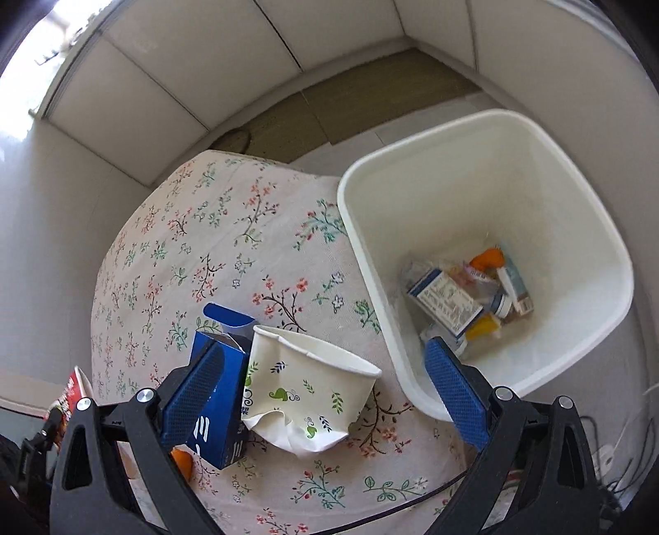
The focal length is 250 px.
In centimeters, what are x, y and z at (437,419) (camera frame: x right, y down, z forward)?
(7.6, 9.8, 13.8)

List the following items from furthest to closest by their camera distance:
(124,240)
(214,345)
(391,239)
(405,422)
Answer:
(124,240)
(391,239)
(405,422)
(214,345)

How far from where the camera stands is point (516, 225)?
0.884 feet

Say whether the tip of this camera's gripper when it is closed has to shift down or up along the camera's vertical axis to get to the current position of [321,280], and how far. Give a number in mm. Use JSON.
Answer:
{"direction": "up", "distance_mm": 31}

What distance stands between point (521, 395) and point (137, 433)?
191mm

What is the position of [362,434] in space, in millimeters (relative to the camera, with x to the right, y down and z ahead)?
(26, 110, 147)

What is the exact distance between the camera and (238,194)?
279mm

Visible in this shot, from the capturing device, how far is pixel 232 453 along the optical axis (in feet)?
0.51

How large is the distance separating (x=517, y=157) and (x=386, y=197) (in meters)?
0.16

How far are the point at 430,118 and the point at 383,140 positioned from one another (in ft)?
0.48

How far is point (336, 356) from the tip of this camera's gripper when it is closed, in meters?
0.02

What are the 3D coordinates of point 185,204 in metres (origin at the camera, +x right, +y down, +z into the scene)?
(-0.202, -0.099, 0.322)

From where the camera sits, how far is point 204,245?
27.5 cm

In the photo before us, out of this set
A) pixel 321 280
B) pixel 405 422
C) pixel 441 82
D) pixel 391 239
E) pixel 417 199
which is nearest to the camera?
pixel 405 422

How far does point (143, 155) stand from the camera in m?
0.75

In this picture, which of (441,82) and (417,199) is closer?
(417,199)

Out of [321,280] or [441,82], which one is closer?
[321,280]

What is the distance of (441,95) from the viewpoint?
1.728 ft

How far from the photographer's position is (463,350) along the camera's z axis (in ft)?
1.02

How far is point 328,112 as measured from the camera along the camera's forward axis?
0.67 meters

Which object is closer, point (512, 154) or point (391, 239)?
point (512, 154)

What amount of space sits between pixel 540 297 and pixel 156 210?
61.8cm

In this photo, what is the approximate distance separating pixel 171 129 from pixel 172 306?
822 millimetres

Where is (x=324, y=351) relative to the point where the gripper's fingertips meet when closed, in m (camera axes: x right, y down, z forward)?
(-0.001, 0.012, 0.022)

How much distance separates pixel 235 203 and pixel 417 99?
0.61 m

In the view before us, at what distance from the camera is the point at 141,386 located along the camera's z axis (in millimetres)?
261

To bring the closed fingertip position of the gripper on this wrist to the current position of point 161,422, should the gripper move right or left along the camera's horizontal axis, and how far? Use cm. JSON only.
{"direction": "left", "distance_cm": 5.1}
